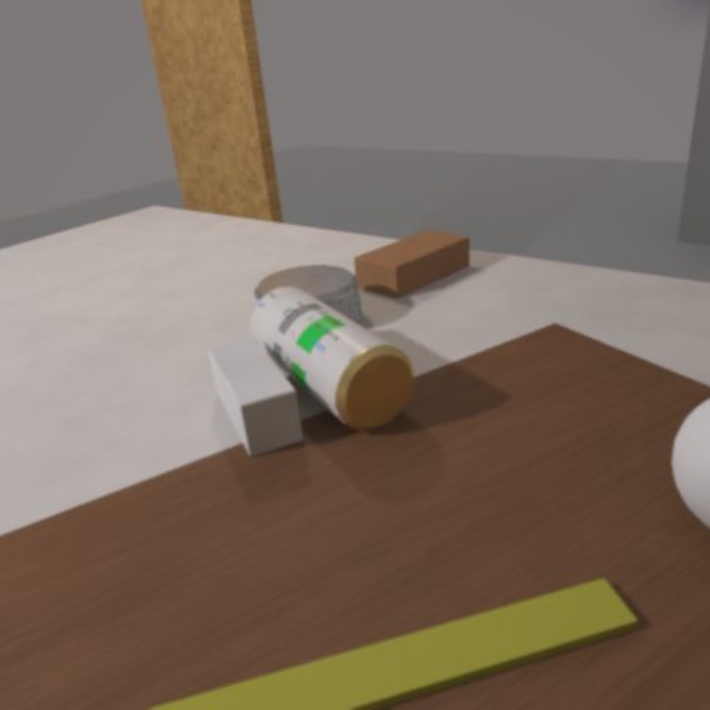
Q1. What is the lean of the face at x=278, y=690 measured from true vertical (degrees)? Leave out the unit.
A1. 90

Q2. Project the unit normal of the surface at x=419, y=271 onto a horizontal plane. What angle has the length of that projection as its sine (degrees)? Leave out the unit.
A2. 90

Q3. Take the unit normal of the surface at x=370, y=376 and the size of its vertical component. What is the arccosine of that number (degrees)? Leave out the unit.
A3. 90

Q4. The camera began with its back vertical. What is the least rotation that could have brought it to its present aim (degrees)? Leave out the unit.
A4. 26

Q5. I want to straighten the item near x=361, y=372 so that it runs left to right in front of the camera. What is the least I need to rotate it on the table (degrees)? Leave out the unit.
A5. 59

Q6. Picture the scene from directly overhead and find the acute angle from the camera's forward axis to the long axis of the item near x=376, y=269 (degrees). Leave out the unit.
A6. 49

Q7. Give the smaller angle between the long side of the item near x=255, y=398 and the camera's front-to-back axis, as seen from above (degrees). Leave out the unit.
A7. 21

